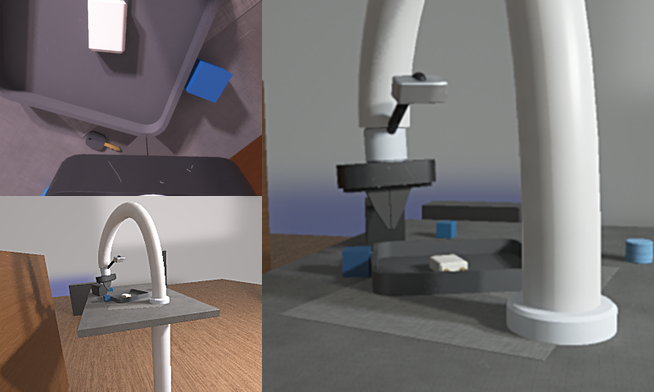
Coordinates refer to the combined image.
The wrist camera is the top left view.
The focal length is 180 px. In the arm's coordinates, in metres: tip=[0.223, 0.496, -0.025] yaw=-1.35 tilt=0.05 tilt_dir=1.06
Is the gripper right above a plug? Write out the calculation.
Plug: pixel (107, 25)
Spot straight below the gripper: (145, 117)
Offset right in the picture ≈ -0.039 m
Offset up in the picture ≈ 0.096 m
Picture right, in the arm's axes = (cos(yaw), sin(yaw)) = (cos(-1.35), sin(-1.35)) = (0.219, -0.976)
Picture up, in the arm's axes = (-sin(yaw), cos(yaw)) = (0.976, 0.219)
Move = offset right * picture right + offset up * picture up = -0.039 * (0.219, -0.976) + 0.096 * (0.976, 0.219) = (0.085, 0.059) m
New position = tip + move = (0.223, 0.496) + (0.085, 0.059) = (0.308, 0.555) m
Distance to move = sqrt(0.085^2 + 0.059^2) = 0.103 m
Lined up (within 0.02 m)? 0.103 >= 0.02, so no
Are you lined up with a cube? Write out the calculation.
Cube: pixel (207, 80)
Spot straight below the gripper: (145, 117)
Offset right in the picture ≈ 0.053 m
Offset up in the picture ≈ 0.053 m
Picture right, in the arm's axes = (cos(yaw), sin(yaw)) = (cos(-1.35), sin(-1.35)) = (0.219, -0.976)
Picture up, in the arm's axes = (-sin(yaw), cos(yaw)) = (0.976, 0.219)
Move = offset right * picture right + offset up * picture up = 0.053 * (0.219, -0.976) + 0.053 * (0.976, 0.219) = (0.063, -0.040) m
New position = tip + move = (0.223, 0.496) + (0.063, -0.040) = (0.286, 0.456) m
Distance to move = sqrt(0.063^2 + (-0.040)^2) = 0.075 m
Lined up (within 0.02 m)? 0.075 >= 0.02, so no
